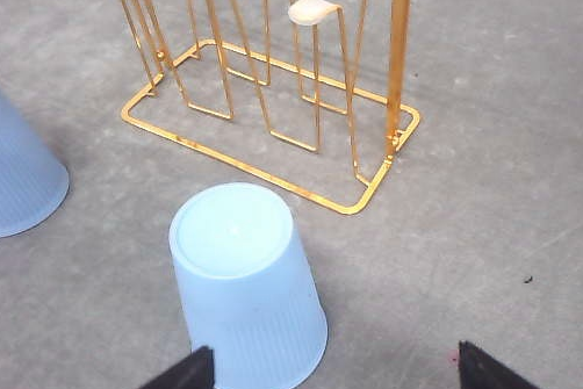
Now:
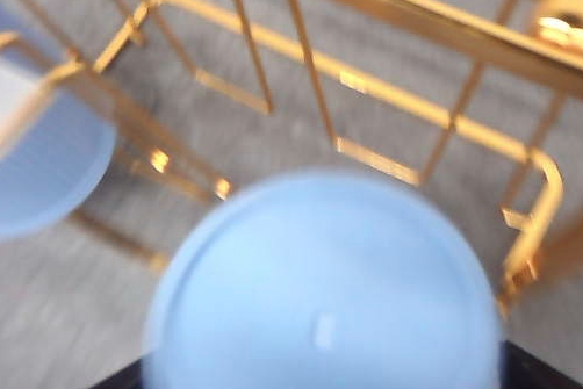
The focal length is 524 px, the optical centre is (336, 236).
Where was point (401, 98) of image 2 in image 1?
[340, 85]
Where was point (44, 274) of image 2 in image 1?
[131, 152]
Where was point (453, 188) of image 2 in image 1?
[367, 120]
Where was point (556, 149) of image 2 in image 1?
[420, 106]
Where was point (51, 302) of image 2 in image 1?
[134, 164]
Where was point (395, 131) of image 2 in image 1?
[337, 98]
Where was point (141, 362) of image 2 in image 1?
on the gripper
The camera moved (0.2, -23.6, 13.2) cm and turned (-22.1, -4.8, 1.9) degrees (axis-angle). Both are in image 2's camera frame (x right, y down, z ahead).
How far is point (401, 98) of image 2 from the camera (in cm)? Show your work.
In image 1: (340, 85)
Lens distortion: small
Corrected for the turn = (340, 85) rotated by (22.1, 4.8, -1.9) degrees = (380, -178)
Disparity in y = -178 - 98 = -276 px
Pixels from centre = -178 - 236 = -414 px
Depth = (focal length * move down - pixels from centre * move ahead) / disparity = (524 * (-23.6) - (-414) * 13.2) / (-276) = (-12366.4 - (-5464.8)) / (-276) = -6901.6 / (-276) = 25.0 cm
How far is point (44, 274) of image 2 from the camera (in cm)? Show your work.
In image 1: (131, 152)
Lens distortion: small
Corrected for the turn = (131, 152) rotated by (22.1, 4.8, -1.9) degrees = (148, -67)
Disparity in y = -67 - 274 = -341 px
Pixels from centre = -67 - 236 = -303 px
Depth = (focal length * move down - pixels from centre * move ahead) / disparity = (524 * (-23.6) - (-303) * 13.2) / (-341) = (-12366.4 - (-3999.6)) / (-341) = -8366.8 / (-341) = 24.5 cm
